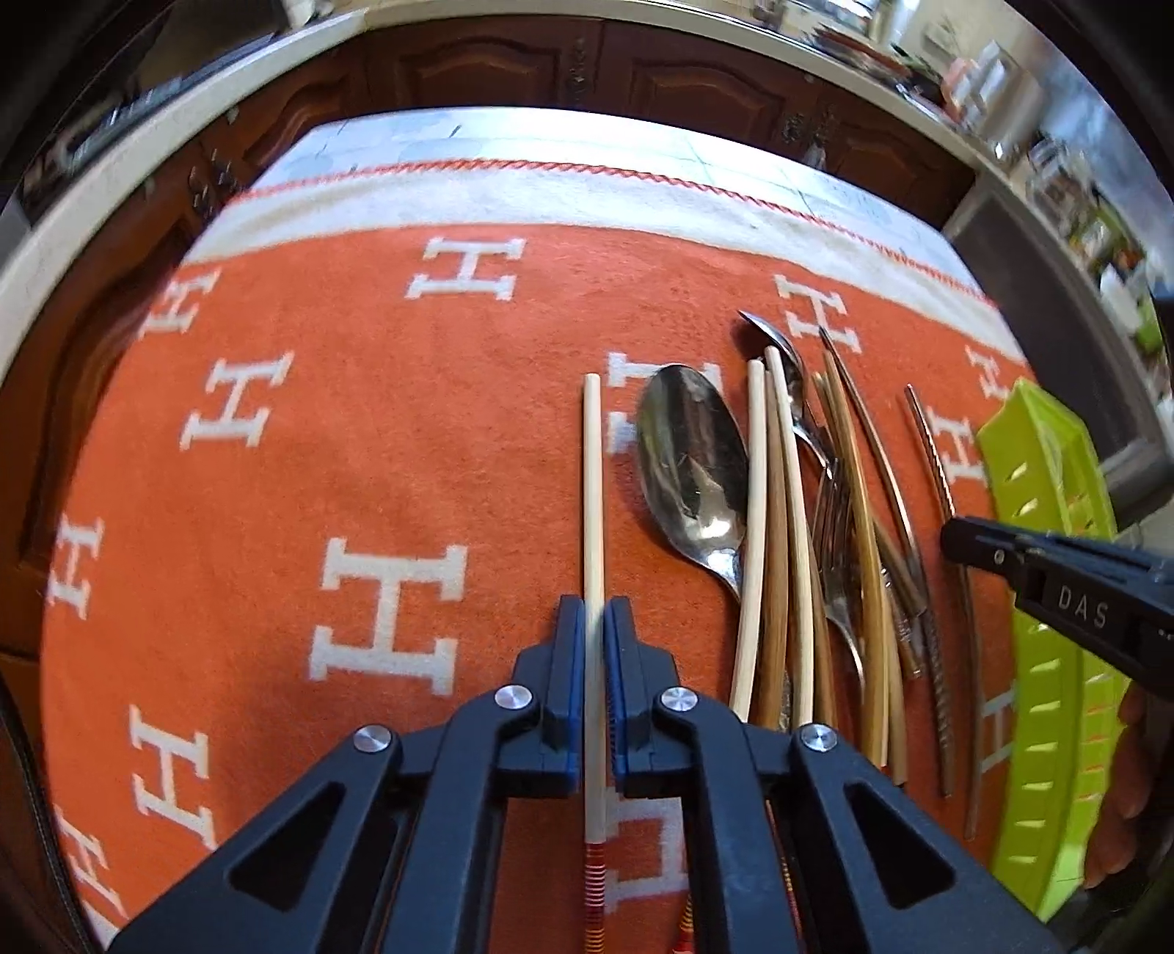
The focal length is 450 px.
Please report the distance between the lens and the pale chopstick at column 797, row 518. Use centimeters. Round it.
About 14 centimeters.
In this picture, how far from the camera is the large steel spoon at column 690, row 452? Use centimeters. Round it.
About 13 centimeters.
